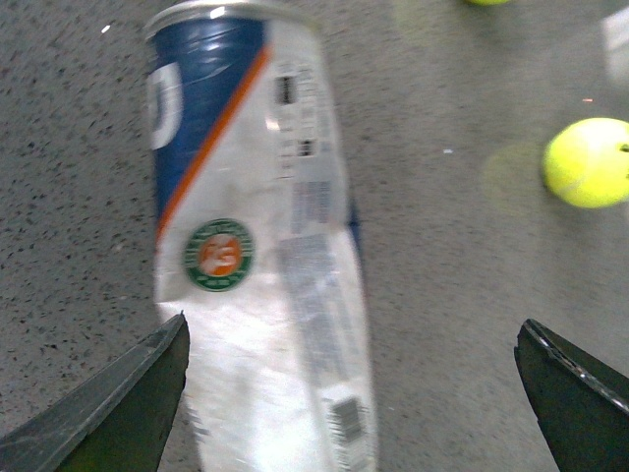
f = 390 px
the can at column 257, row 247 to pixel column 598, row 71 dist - 42 cm
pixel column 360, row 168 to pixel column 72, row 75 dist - 16 cm
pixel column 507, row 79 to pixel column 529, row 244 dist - 14 cm
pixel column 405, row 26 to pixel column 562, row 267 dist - 24 cm
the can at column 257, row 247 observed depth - 15 cm
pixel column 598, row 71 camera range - 39 cm
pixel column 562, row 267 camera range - 33 cm
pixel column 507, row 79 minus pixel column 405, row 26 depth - 5 cm
